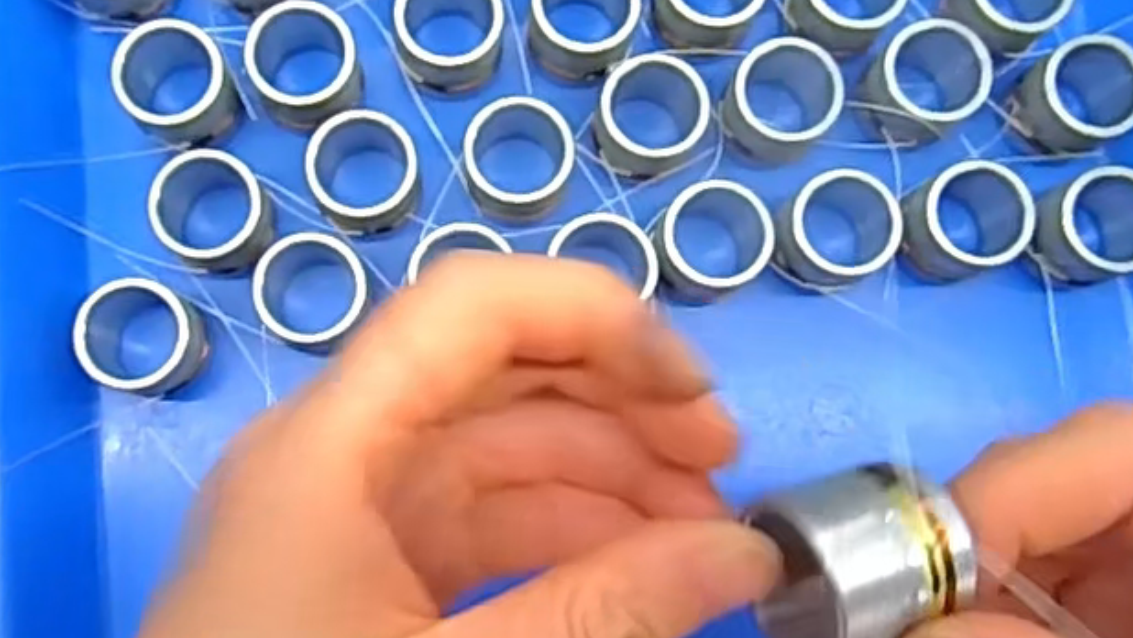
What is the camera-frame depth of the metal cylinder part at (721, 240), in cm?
25.4
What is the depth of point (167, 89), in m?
0.24
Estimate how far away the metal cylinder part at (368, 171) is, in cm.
25.2
